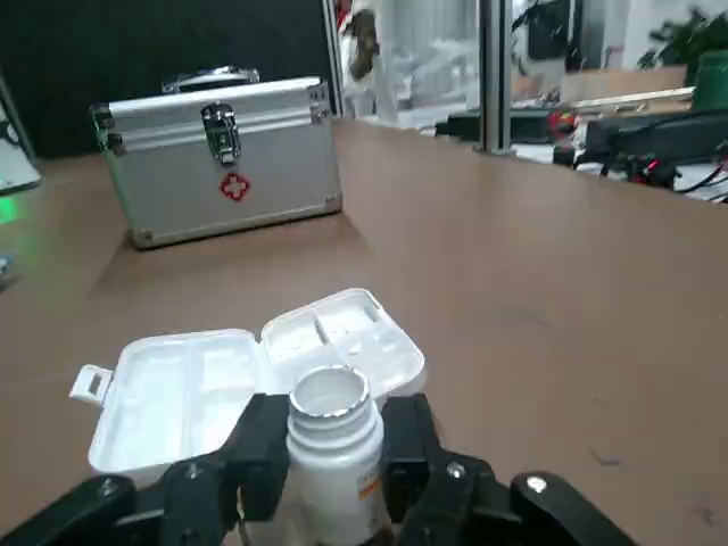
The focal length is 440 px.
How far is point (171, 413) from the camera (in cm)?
21.7
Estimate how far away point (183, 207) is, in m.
0.493
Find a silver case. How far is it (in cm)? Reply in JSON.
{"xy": [215, 155], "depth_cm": 48.0}
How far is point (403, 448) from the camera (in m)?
0.114
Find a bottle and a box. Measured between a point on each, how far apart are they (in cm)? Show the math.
Bottle: pixel (332, 422), depth: about 11.8 cm
Box: pixel (205, 394), depth: about 23.1 cm
Offset across the image: about 7.9 cm
Depth offset = 23.1 - 11.8 = 11.3 cm
Straight-line distance = sqrt(offset across the image^2 + depth offset^2) = sqrt(7.9^2 + 11.3^2) = 13.8 cm
